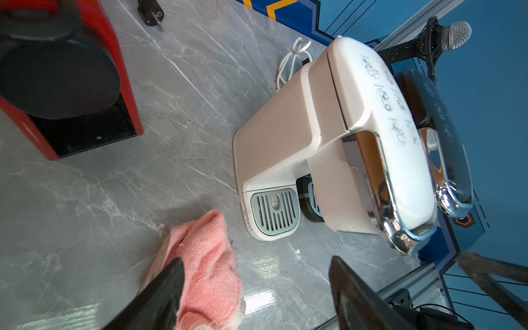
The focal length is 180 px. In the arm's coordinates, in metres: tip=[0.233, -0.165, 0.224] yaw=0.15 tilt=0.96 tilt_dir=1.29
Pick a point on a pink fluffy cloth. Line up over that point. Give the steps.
Pink fluffy cloth: at (211, 301)
Spot straight below the gripper: (193, 251)
Offset right in the picture ≈ 0.030 m
Offset up in the picture ≈ -0.053 m
Picture right, in the arm's axes = (cos(yaw), sin(yaw)) = (cos(0.15), sin(0.15)) = (0.989, 0.149)
Picture up, in the arm's axes = (-sin(yaw), cos(yaw)) = (-0.149, 0.989)
Move = offset right · picture right + offset up · picture up = 0.030 · (0.989, 0.149) + (-0.053) · (-0.149, 0.989) = (0.038, -0.048) m
Target = tip + move = (0.233, -0.165) + (0.038, -0.048) = (0.271, -0.213) m
Length of the move = √(0.038² + (-0.048)²) = 0.061 m
Lined up before the move (within 0.02 m)? 0.061 ≥ 0.02, so no
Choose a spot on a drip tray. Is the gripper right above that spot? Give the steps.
Drip tray: at (275, 204)
Spot straight below the gripper: (193, 251)
Offset right in the picture ≈ 0.153 m
Offset up in the picture ≈ 0.069 m
Picture right, in the arm's axes = (cos(yaw), sin(yaw)) = (cos(0.15), sin(0.15)) = (0.989, 0.149)
Picture up, in the arm's axes = (-sin(yaw), cos(yaw)) = (-0.149, 0.989)
Move = offset right · picture right + offset up · picture up = 0.153 · (0.989, 0.149) + 0.069 · (-0.149, 0.989) = (0.141, 0.091) m
Target = tip + move = (0.233, -0.165) + (0.141, 0.091) = (0.374, -0.074) m
Length of the move = √(0.141² + 0.091²) = 0.168 m
Lined up (within 0.02 m)? 0.168 ≥ 0.02, so no
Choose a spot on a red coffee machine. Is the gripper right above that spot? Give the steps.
Red coffee machine: at (66, 98)
Spot straight below the gripper: (193, 251)
Offset right in the picture ≈ -0.115 m
Offset up in the picture ≈ 0.096 m
Picture right, in the arm's axes = (cos(yaw), sin(yaw)) = (cos(0.15), sin(0.15)) = (0.989, 0.149)
Picture up, in the arm's axes = (-sin(yaw), cos(yaw)) = (-0.149, 0.989)
Move = offset right · picture right + offset up · picture up = -0.115 · (0.989, 0.149) + 0.096 · (-0.149, 0.989) = (-0.128, 0.078) m
Target = tip + move = (0.233, -0.165) + (-0.128, 0.078) = (0.105, -0.087) m
Length of the move = √((-0.128)² + 0.078²) = 0.150 m
Lined up (within 0.02 m)? 0.150 ≥ 0.02, so no
